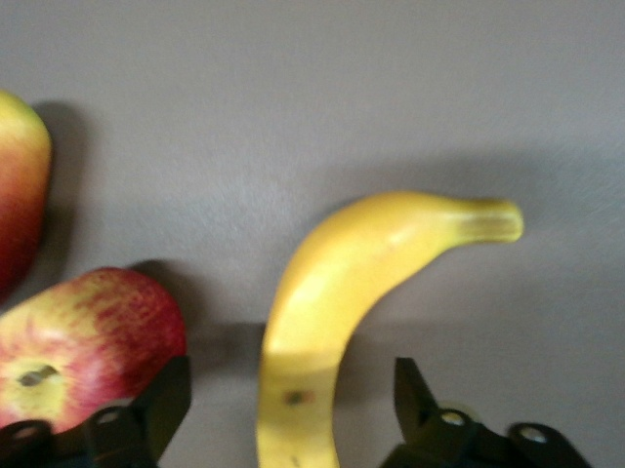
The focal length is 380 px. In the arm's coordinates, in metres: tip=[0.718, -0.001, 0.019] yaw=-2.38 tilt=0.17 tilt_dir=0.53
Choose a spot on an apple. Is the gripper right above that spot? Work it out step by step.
Apple: at (79, 340)
Going straight down, the gripper lands at: (291, 381)
Offset right in the image ≈ -0.066 m
Offset up in the image ≈ 0.030 m
Image right, in the arm's axes = (cos(yaw), sin(yaw)) = (cos(-2.38), sin(-2.38)) = (-0.724, -0.690)
Image up, in the arm's axes = (-sin(yaw), cos(yaw)) = (0.690, -0.724)
Move = offset right · image right + offset up · image up = -0.066 · (-0.724, -0.690) + 0.030 · (0.690, -0.724) = (0.068, 0.024) m
Target = tip + move = (0.718, -0.001) + (0.068, 0.024) = (0.786, 0.023) m
Distance to move = √(0.068² + 0.024²) = 0.072 m
Lined up (within 0.02 m)? 0.072 ≥ 0.02, so no
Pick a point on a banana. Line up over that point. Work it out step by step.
Banana: at (333, 293)
Going straight down, the gripper lands at: (291, 381)
Offset right in the image ≈ 0.021 m
Offset up in the image ≈ 0.042 m
Image right, in the arm's axes = (cos(yaw), sin(yaw)) = (cos(-2.38), sin(-2.38)) = (-0.724, -0.690)
Image up, in the arm's axes = (-sin(yaw), cos(yaw)) = (0.690, -0.724)
Move = offset right · image right + offset up · image up = 0.021 · (-0.724, -0.690) + 0.042 · (0.690, -0.724) = (0.014, -0.045) m
Target = tip + move = (0.718, -0.001) + (0.014, -0.045) = (0.732, -0.046) m
Distance to move = √(0.014² + (-0.045)²) = 0.047 m
Lined up before the move (within 0.02 m)? 0.047 ≥ 0.02, so no
